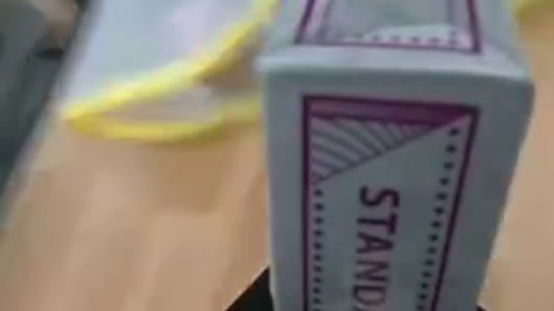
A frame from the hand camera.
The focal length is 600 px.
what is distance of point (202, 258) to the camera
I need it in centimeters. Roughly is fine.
29cm from the camera.
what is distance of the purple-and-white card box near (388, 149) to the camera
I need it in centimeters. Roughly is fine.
5cm from the camera.
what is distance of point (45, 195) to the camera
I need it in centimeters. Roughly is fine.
39cm from the camera.
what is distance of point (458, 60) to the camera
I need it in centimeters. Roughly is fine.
5cm from the camera.
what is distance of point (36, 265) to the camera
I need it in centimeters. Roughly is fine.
35cm from the camera.
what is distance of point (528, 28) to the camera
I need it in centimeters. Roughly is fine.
27cm from the camera.
